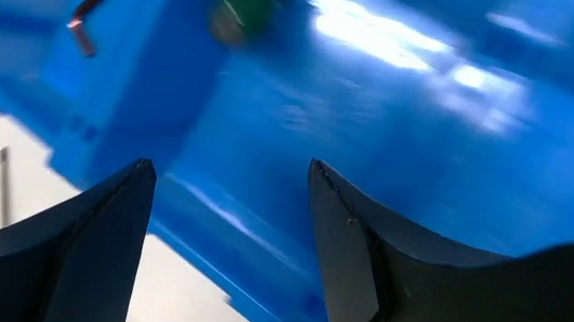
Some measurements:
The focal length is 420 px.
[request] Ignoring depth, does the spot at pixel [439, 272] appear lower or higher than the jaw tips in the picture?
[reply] Lower.
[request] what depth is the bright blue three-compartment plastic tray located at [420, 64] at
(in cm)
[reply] 26.4
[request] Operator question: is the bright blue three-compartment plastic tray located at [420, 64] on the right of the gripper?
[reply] Yep.
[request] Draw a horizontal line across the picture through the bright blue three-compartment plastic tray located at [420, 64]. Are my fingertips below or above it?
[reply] Below.
